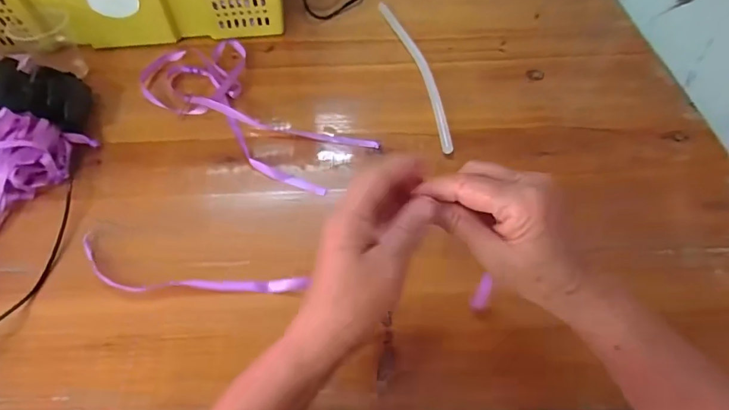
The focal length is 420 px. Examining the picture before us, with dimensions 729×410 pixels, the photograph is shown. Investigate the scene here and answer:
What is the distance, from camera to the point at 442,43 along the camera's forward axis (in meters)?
0.59

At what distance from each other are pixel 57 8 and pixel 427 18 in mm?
502

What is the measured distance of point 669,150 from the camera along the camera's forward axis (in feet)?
1.54

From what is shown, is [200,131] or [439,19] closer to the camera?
[200,131]

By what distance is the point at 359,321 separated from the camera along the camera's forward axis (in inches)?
9.26

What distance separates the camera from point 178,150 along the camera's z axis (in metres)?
0.48

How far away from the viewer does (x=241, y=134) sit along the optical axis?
486 mm

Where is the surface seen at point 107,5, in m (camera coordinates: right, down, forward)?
(-0.331, -0.257, 0.534)

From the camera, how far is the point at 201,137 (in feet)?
1.60

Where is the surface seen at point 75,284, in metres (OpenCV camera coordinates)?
(-0.270, 0.074, 0.377)

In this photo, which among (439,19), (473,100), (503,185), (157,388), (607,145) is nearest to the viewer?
(503,185)

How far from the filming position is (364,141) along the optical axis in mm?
481

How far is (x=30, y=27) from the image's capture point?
0.55 meters

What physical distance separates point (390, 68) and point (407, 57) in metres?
0.03

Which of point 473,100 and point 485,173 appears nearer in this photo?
point 485,173

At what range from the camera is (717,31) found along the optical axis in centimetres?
68.3

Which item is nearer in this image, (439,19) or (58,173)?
(58,173)

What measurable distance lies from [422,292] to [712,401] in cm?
21.0

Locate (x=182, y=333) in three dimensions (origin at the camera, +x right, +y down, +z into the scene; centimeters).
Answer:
(-15.7, 11.1, 35.0)

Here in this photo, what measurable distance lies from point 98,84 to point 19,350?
352mm

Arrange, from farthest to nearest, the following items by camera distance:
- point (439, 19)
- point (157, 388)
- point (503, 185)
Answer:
point (439, 19), point (157, 388), point (503, 185)

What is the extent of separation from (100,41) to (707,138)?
0.78 m

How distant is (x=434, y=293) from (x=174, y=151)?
0.33 meters
